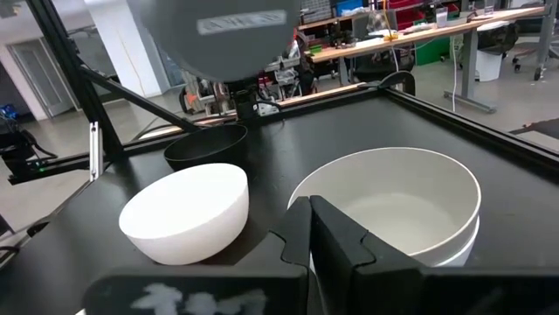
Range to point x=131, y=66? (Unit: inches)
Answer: About 191.1 inches.
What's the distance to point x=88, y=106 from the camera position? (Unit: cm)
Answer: About 66.6 centimetres.
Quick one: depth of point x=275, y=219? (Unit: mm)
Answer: That's 367 millimetres.
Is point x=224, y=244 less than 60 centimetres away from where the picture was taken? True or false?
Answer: true
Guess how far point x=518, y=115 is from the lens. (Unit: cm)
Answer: Roughly 250.4 centimetres from the viewpoint.
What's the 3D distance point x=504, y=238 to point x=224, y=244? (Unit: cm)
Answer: Roughly 28.5 centimetres in a straight line.
